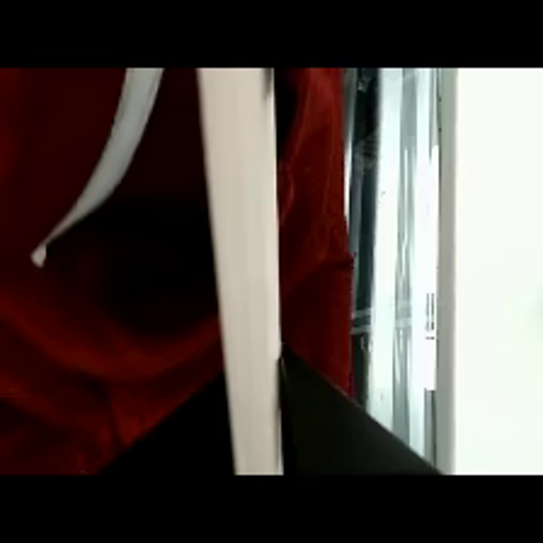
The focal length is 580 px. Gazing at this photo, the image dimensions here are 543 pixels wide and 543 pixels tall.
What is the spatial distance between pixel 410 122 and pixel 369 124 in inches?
0.94

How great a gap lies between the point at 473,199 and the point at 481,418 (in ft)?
0.37

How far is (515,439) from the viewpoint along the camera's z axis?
0.29 m

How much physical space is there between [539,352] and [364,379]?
9.7 centimetres

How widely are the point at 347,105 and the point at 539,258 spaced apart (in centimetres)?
13.1

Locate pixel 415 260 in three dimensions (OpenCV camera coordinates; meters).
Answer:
(0.083, -0.010, 0.299)

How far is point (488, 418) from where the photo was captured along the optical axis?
290 mm

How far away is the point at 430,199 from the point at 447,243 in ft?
0.08

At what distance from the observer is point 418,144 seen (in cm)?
31.2

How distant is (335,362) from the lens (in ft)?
0.82

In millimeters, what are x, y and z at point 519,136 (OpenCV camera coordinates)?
(148, -80, 323)

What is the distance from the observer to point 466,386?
11.46 inches

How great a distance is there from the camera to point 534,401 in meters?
0.30

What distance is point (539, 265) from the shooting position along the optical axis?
311 millimetres

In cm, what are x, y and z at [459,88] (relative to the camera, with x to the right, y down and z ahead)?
(11.4, -10.6, 32.2)

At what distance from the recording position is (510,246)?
1.017 ft

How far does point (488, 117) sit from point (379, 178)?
0.250ft

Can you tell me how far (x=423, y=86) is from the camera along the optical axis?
1.046 feet
